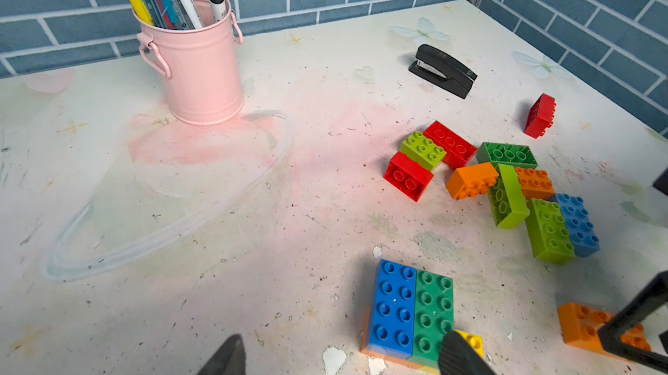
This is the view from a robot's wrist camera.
The distance from the gripper fingertips to the single orange brick located at (585, 324) is what? [cm] Number only. -> 28.6
